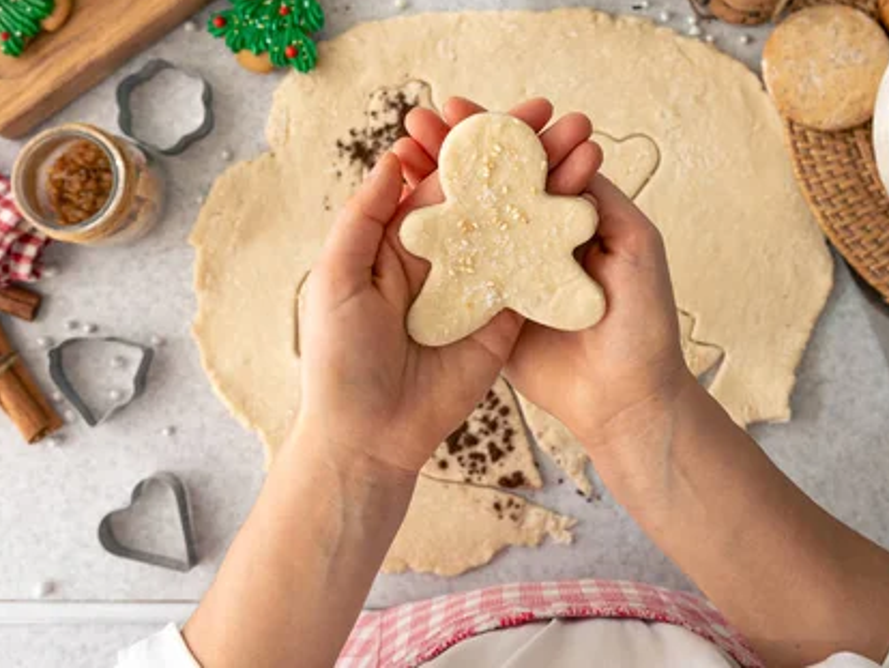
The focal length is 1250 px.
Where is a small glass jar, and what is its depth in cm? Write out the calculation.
Position in the image: (89, 185)
Edge pixels: (13, 168), (164, 202)
Span in pixels = sqrt((164 - 13)^2 + (202 - 168)^2) = 155 px
True span: about 7.9 cm
Depth = focal length * true span / span in pixels = 1250 * 7.9 / 155 = 63.7 cm
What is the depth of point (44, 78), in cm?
65.6
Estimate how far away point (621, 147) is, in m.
0.67
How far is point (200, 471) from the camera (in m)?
0.67
